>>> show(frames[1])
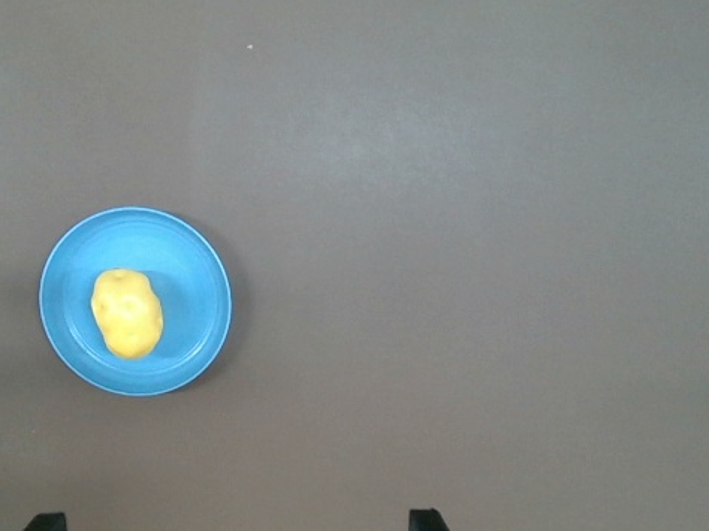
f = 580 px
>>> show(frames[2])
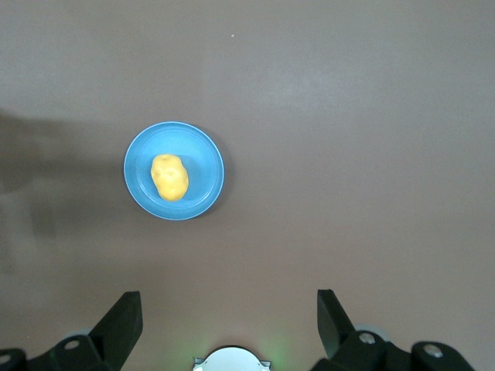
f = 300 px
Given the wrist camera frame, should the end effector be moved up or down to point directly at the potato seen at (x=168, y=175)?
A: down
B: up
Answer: B
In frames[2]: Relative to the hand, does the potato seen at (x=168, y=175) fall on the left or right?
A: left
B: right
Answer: A
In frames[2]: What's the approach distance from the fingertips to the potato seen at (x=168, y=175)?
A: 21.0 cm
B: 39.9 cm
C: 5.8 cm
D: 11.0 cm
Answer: B
